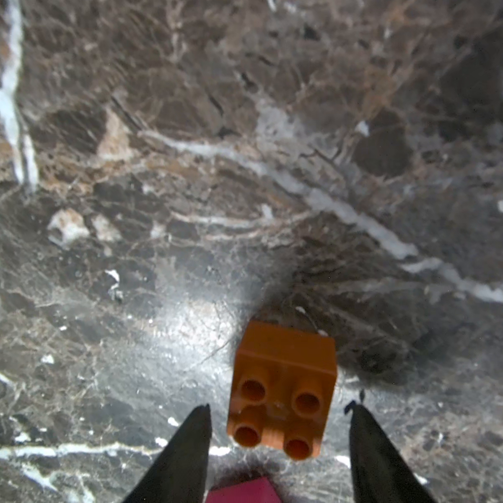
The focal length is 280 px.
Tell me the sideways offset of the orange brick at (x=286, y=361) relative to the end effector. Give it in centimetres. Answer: About 0.2 cm to the right, I think.
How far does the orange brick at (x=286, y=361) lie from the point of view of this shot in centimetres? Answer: About 8.4 cm.
